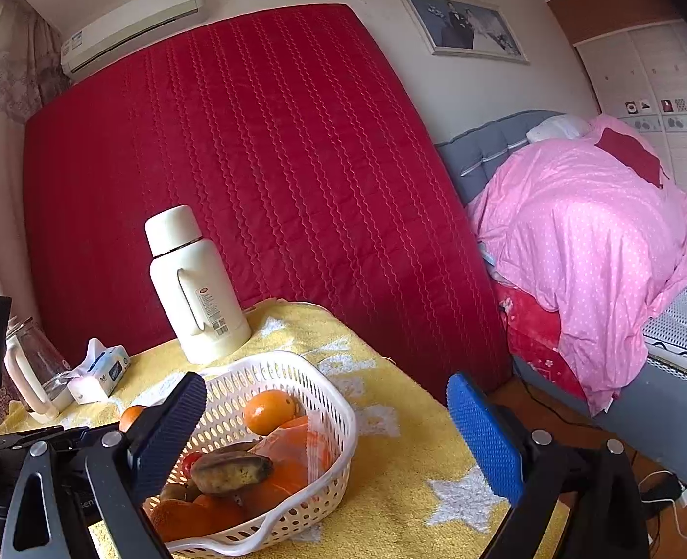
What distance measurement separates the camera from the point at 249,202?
0.963m

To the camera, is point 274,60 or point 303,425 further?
point 274,60

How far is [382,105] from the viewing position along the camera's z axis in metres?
1.073

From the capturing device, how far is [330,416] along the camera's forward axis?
19.2cm

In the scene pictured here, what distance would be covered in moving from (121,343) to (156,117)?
0.873 meters

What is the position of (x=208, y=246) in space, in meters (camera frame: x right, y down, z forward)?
(-0.211, -0.053, 0.440)

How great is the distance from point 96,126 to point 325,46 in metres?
1.045

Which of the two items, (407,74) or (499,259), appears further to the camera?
(407,74)

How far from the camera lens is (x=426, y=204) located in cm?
107.0

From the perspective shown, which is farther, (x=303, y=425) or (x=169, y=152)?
(x=169, y=152)

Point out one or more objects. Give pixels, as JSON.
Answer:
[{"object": "basket", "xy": [327, 460]}, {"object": "pink-covered bed", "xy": [597, 244]}, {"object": "held orange", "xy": [131, 416]}]

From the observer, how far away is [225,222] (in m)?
0.944

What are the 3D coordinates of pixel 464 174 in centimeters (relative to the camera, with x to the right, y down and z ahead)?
(59.4, -50.8, 132.0)

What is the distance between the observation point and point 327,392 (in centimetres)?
18.7

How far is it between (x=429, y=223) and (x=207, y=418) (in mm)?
997

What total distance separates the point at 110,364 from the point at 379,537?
21.07 inches

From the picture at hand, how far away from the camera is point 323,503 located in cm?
13.2

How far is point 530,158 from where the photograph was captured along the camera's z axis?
1.129m
